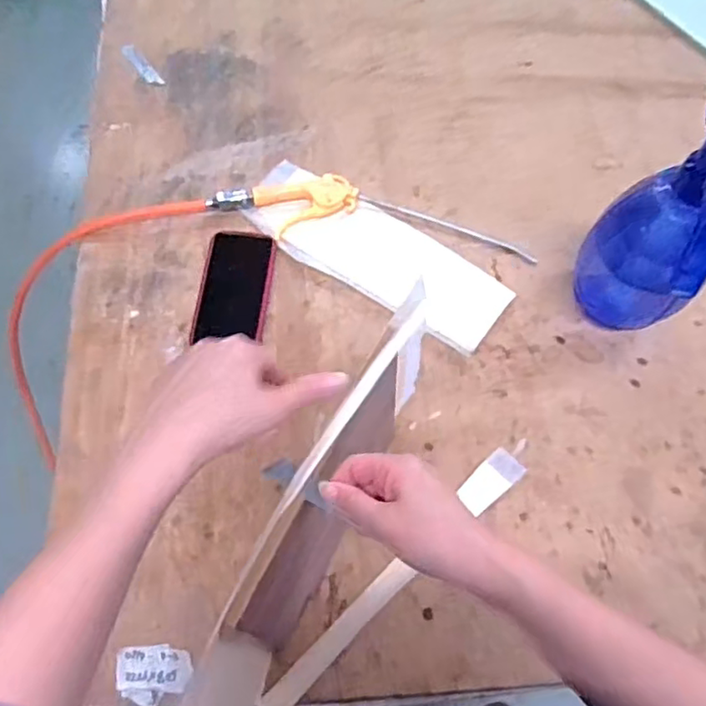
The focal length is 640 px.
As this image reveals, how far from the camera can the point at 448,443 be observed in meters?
0.697

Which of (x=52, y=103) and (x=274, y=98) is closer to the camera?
(x=274, y=98)

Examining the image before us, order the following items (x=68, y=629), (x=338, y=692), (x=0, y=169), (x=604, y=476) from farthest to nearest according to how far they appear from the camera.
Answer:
(x=0, y=169) → (x=604, y=476) → (x=338, y=692) → (x=68, y=629)

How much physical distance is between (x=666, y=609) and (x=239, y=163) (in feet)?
2.385

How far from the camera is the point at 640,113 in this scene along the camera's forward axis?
91.1 centimetres

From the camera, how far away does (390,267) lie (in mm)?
800

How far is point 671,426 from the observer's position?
2.361ft

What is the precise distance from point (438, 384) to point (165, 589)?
0.363m

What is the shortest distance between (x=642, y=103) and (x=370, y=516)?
0.781m

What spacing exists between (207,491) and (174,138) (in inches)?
19.42

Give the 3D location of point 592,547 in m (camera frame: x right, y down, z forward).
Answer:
(0.250, 0.204, 0.657)

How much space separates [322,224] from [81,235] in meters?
0.309

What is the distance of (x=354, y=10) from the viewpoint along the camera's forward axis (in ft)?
3.266

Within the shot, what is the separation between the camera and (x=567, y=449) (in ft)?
2.337

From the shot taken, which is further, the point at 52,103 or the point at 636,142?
the point at 52,103

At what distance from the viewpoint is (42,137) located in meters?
1.802

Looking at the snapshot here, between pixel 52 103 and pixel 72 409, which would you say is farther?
pixel 52 103

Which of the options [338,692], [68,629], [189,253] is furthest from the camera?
[189,253]

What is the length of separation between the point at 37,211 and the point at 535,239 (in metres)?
1.441

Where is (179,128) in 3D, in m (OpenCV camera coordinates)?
(-0.237, -0.304, 0.889)

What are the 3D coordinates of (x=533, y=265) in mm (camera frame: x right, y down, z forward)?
(228, -109, 816)

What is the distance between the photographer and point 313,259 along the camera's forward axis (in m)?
0.803

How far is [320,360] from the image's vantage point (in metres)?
0.744
